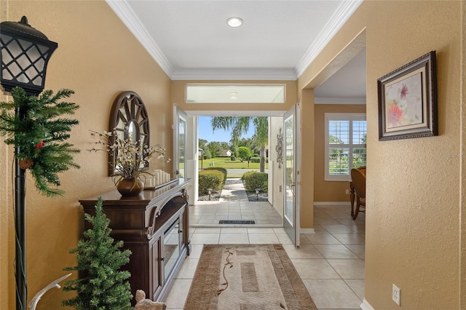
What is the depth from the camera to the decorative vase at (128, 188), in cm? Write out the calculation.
Opposite edges: (116, 188), (143, 188)
Real size across the view ~ 21.5 cm
Size in the image = 143 - 116 = 27 px
Focal length ~ 240 px
Depth = focal length * real size / size in the image = 240 * 21.5 / 27 = 191.1 cm
